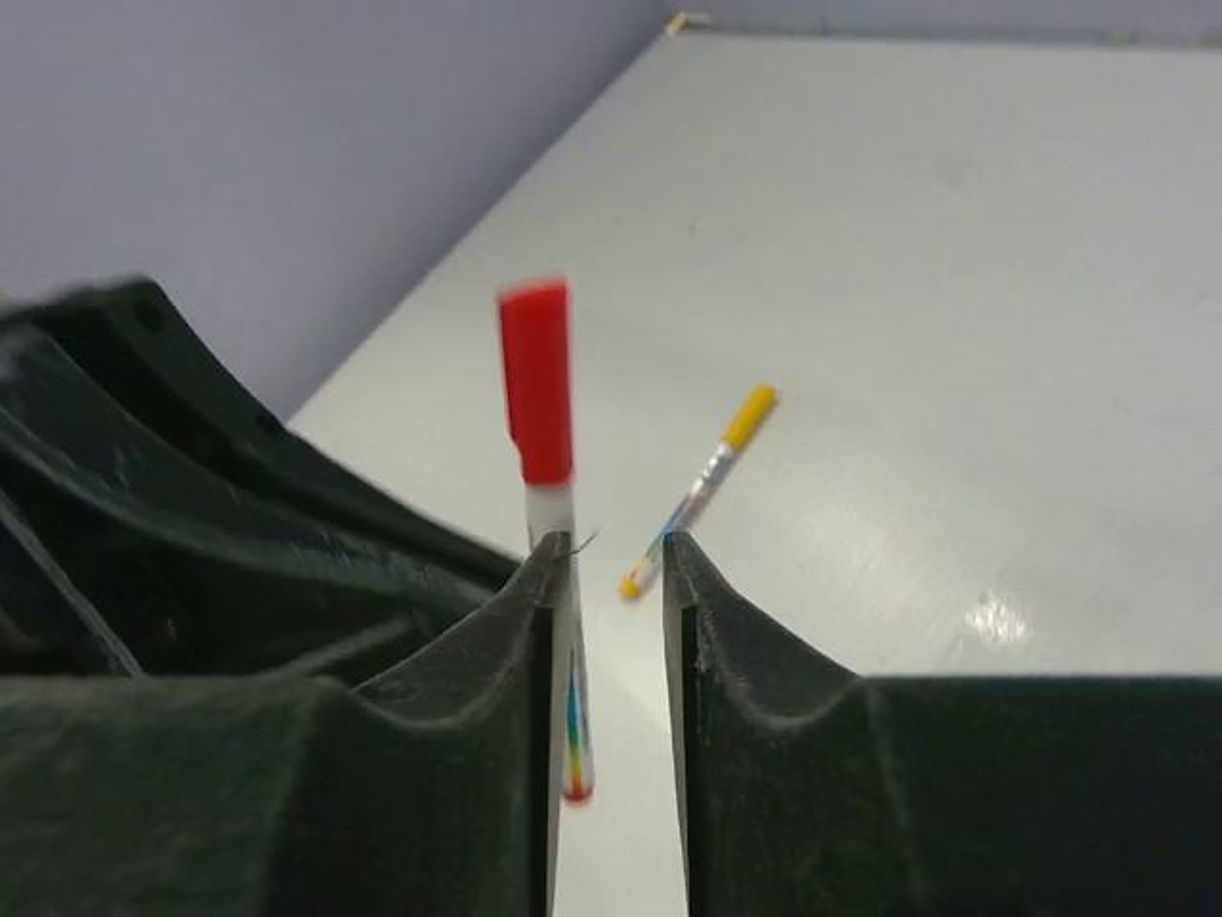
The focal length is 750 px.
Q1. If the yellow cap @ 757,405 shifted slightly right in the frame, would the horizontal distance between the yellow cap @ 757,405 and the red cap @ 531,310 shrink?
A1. no

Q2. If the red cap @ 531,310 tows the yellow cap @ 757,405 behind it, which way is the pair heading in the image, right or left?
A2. left

